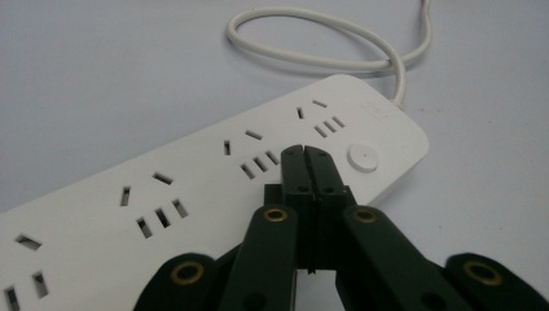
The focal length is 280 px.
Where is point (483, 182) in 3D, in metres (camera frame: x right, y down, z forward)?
(0.131, 0.017, 0.173)

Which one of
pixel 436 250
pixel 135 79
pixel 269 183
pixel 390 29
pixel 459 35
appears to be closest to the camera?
pixel 269 183

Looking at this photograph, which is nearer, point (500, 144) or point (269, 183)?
point (269, 183)

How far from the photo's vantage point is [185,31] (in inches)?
8.48

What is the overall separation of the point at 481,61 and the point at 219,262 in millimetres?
319

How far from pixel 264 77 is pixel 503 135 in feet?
0.59

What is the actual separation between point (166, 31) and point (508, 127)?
270mm

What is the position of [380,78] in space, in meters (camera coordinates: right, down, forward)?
(0.084, -0.060, 0.220)

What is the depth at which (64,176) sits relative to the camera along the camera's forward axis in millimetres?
129

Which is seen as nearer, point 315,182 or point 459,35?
point 315,182

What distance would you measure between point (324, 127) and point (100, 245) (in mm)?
101

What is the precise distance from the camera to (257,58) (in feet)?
0.69

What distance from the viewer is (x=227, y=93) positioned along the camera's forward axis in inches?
7.13

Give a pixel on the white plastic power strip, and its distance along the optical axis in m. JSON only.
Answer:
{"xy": [214, 195], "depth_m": 0.104}

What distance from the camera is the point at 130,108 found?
6.32 inches

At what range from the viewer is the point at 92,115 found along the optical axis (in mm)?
153

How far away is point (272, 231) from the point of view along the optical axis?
0.07 m

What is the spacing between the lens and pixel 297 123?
0.437ft
